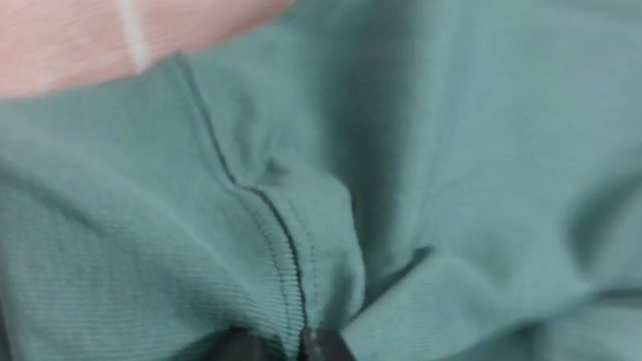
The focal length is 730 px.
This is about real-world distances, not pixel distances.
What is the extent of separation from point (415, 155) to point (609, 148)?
6.0 centimetres

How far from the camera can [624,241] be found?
0.20 metres

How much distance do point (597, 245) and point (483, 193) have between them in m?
0.04

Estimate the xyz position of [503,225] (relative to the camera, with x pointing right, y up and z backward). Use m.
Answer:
(0.046, -0.012, -0.191)

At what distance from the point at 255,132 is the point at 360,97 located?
2.6 cm

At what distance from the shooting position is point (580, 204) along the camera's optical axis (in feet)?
0.65

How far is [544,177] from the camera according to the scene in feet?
0.64

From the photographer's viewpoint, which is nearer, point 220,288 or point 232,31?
point 220,288

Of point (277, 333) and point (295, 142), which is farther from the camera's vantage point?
point (295, 142)

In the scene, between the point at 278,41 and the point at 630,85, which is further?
the point at 630,85

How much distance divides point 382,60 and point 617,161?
0.07 meters

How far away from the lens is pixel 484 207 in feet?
0.62

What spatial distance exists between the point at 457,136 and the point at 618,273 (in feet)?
0.19

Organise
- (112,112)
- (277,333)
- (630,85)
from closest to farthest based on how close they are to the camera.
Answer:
(277,333), (112,112), (630,85)

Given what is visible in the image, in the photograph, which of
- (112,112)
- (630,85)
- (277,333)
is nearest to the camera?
(277,333)

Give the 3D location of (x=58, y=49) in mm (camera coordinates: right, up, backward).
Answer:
(-74, 37, -202)

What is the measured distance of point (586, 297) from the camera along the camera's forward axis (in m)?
0.20

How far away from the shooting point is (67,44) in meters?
0.20

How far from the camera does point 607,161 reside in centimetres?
19.9

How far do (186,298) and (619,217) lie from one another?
0.433ft

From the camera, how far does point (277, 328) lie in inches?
4.31

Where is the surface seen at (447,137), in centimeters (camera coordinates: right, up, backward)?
(3.1, 1.1, -18.4)

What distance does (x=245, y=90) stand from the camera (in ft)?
0.57
